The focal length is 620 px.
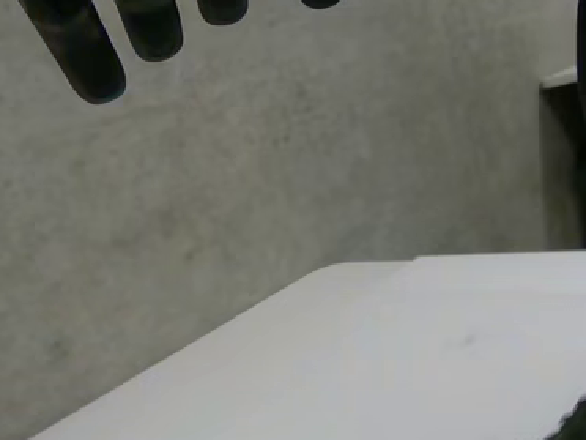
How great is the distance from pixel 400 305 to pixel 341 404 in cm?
21.3

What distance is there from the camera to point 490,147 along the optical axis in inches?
56.45

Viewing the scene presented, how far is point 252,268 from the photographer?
2.957 ft

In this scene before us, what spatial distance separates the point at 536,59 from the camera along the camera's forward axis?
1.644m

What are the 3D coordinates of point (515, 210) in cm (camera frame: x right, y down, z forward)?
(55.8, -2.3, 151.2)

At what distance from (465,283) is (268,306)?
0.940 feet

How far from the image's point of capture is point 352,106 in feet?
3.558

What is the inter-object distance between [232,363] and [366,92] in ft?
1.988

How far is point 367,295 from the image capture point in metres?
0.781

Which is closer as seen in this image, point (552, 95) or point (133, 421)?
point (133, 421)

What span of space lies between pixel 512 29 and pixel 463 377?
4.214ft

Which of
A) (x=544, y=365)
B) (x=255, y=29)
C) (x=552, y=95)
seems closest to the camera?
(x=544, y=365)

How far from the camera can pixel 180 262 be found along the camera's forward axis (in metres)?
0.819

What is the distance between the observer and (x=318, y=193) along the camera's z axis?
1.011 metres

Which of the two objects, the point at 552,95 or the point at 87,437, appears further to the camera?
the point at 552,95

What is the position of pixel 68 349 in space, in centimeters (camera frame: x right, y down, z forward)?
(-25.0, 14.5, 70.6)

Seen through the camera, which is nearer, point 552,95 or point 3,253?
point 3,253

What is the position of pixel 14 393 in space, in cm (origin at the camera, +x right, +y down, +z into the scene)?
(-29.1, 18.3, 66.3)

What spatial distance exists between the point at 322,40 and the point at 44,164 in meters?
0.523

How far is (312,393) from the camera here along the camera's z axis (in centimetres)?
56.4

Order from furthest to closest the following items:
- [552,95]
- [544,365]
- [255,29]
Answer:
[552,95] → [255,29] → [544,365]

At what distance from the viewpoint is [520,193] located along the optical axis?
153.9 centimetres

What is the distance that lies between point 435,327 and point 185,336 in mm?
347
